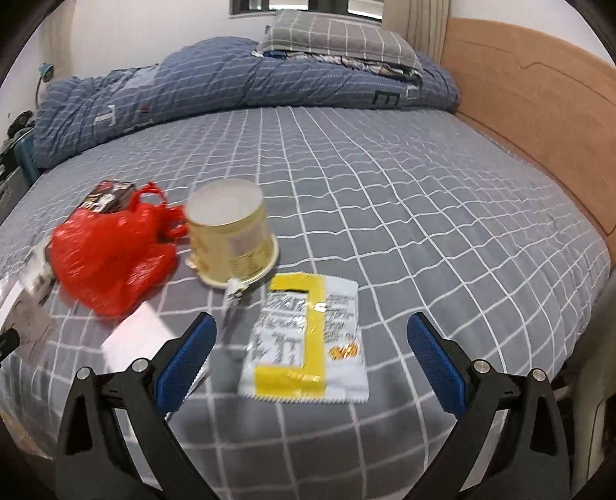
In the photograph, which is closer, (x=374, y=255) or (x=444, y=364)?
(x=444, y=364)

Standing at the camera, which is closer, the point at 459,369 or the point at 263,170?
the point at 459,369

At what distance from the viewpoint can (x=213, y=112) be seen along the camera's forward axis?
69.7 cm

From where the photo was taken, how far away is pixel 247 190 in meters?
0.185

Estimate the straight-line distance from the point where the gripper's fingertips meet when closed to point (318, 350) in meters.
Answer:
0.042

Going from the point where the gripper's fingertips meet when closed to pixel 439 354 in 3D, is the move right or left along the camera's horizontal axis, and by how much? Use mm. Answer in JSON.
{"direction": "right", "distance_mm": 47}

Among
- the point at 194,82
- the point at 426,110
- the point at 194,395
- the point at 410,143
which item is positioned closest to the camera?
the point at 194,395

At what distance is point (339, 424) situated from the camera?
12.6cm

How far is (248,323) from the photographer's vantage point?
0.178 m

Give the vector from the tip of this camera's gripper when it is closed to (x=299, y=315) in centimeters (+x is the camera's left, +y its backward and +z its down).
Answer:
(1.2, -4.5, 1.2)

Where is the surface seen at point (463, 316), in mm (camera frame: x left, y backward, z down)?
(-138, -182, 60)

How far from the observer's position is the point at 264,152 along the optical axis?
0.416m

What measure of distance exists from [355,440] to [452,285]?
169mm

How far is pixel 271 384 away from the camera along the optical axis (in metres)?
0.138

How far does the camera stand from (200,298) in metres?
0.189

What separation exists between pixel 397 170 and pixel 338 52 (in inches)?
27.68

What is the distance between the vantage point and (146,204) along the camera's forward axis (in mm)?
200

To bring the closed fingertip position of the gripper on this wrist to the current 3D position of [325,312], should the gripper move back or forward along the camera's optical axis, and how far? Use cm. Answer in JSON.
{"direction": "forward", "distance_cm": 4.9}

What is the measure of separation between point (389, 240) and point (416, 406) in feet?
0.575

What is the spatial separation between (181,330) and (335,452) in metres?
0.147

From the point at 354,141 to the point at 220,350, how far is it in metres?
0.469

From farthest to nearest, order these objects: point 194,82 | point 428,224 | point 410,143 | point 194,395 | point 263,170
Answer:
point 194,82, point 410,143, point 263,170, point 428,224, point 194,395

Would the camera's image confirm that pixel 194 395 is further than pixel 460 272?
No

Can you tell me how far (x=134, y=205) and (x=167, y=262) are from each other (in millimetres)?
85

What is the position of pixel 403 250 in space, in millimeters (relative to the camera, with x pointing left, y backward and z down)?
(-97, -247, -1)

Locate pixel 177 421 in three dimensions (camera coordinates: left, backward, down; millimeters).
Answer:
(94, -111, 117)

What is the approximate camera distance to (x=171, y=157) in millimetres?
421
